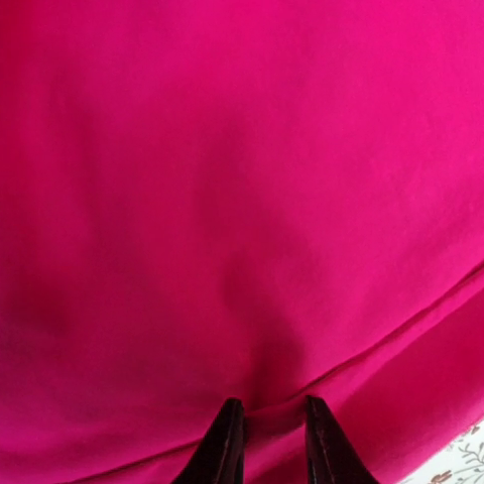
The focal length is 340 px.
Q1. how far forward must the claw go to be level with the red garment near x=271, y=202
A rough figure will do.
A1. 2 cm

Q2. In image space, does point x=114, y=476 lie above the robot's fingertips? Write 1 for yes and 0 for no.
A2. 0

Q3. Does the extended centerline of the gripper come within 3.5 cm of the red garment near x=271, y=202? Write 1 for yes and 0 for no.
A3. 0

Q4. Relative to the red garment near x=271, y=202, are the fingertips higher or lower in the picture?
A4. lower

